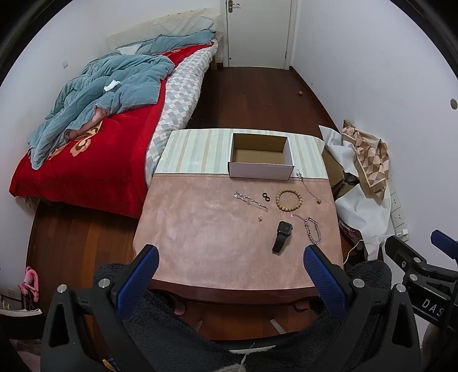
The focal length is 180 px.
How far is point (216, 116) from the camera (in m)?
1.36
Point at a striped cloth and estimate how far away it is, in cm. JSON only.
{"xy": [193, 151], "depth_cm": 57.3}
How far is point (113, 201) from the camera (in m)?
0.63
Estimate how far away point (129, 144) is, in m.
0.53
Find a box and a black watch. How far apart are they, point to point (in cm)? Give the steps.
Box: at (264, 156), depth ≈ 55.5 cm
Black watch: at (283, 230), depth ≈ 38.8 cm
Offset across the image ≈ 20.6 cm
Depth offset = 55.5 − 38.8 = 16.7 cm
Distance = √(offset across the image² + depth offset²) = √(20.6² + 16.7²) = 26.5 cm
